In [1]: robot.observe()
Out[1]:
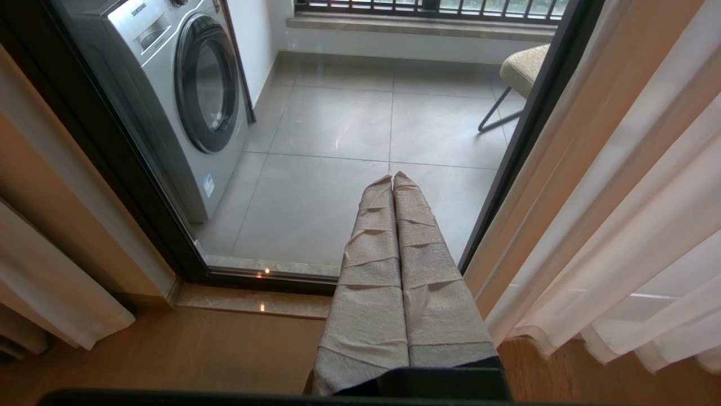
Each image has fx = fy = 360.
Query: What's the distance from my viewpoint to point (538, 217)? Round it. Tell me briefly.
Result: Approximately 21in.
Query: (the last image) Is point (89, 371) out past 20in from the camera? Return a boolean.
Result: true
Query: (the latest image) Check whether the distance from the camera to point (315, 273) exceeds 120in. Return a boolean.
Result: false
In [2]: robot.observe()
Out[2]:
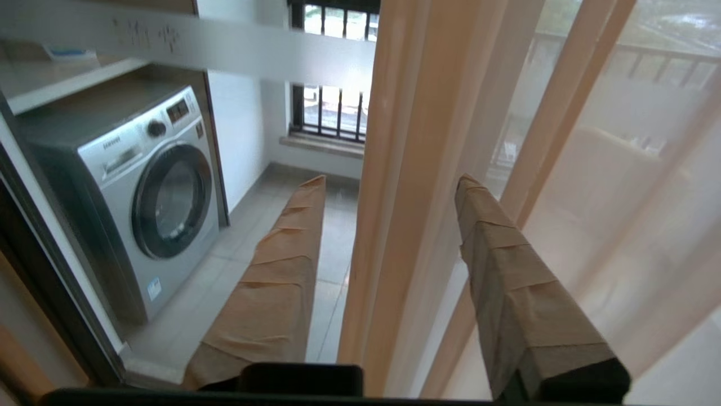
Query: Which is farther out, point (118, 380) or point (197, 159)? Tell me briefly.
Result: Point (197, 159) is the more distant one.
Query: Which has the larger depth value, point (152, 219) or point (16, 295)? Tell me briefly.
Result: Point (152, 219), by depth.
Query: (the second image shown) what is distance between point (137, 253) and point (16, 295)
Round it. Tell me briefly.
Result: 14in
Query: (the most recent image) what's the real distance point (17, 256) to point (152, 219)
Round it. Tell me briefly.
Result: About 17in apart.
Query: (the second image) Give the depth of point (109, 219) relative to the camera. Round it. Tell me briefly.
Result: Approximately 44in.
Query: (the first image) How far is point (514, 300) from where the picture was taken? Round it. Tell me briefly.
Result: Around 33in.
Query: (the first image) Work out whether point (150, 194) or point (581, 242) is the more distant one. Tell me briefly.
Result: Point (150, 194) is the more distant one.
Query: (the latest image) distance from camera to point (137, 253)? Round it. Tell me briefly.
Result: That's 49in.
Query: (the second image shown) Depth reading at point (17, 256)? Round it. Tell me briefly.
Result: Somewhere near 34in.
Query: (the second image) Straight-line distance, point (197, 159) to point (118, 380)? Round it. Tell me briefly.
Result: Around 32in, point to point.
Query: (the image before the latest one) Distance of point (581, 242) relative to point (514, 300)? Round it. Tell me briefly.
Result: The distance is about 9in.
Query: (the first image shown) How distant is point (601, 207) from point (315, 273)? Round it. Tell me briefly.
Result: Roughly 35in in a straight line.
